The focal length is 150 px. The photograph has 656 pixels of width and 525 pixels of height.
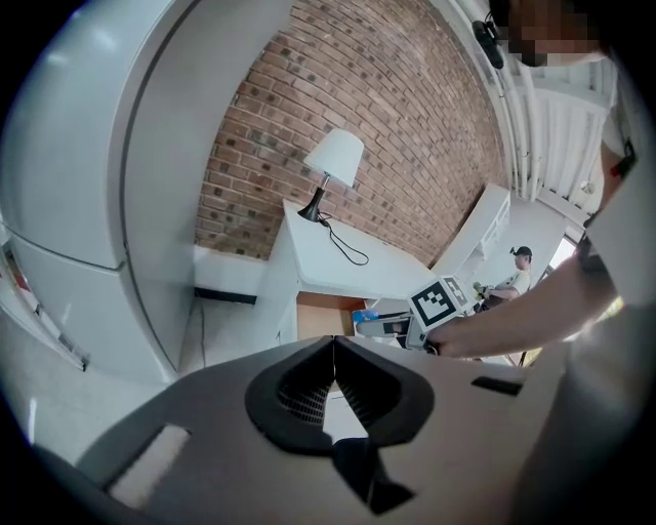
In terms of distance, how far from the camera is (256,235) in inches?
31.87

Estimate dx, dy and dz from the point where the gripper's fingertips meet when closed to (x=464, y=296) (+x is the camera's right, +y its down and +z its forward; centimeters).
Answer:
(22.0, 1.0, 10.1)

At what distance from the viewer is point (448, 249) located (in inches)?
58.45

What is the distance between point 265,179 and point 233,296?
0.75 m

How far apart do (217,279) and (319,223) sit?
2.320 ft

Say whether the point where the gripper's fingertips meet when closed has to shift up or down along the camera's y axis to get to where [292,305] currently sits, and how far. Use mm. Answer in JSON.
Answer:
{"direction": "down", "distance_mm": 72}

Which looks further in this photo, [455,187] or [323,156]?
[455,187]

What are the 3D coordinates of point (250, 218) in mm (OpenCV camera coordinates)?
(-417, -213, 746)

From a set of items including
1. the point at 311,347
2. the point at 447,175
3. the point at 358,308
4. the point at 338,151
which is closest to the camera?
the point at 311,347

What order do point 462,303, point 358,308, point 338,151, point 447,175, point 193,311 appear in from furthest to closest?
point 447,175 > point 193,311 > point 358,308 > point 338,151 > point 462,303

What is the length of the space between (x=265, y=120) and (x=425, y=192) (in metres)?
1.15

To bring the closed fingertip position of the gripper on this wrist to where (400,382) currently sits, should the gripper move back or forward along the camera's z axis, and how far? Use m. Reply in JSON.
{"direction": "back", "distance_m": 0.063}

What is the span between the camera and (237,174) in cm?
60.4

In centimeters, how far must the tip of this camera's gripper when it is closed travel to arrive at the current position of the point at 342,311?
53.9

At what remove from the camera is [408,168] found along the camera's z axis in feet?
2.87

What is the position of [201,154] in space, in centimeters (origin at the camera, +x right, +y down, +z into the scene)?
(-45.2, -37.0, 38.6)

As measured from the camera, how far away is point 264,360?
0.07 meters

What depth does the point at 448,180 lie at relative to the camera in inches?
41.05

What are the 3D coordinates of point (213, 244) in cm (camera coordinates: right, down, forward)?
(-64.6, -8.3, 74.0)

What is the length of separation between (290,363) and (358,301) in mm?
565

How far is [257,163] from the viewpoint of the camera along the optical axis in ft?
2.00

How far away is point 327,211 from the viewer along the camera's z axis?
0.88 m

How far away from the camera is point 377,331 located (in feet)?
0.85

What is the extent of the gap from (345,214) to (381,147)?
0.46m

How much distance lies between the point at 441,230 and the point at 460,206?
34.7cm

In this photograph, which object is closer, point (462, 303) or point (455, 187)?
point (462, 303)

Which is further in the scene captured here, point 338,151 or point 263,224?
point 263,224
